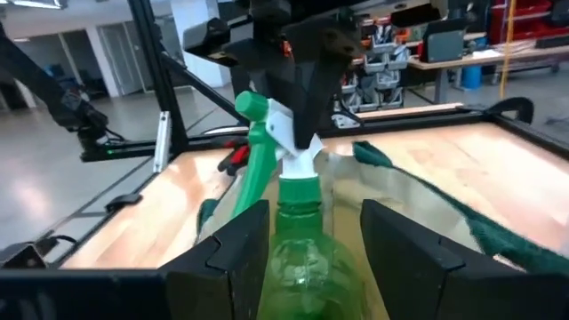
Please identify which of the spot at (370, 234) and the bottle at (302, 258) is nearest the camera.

the spot at (370, 234)

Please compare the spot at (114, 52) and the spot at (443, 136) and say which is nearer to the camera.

the spot at (443, 136)

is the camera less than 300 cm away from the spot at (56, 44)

nope

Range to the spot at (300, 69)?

17.7 cm

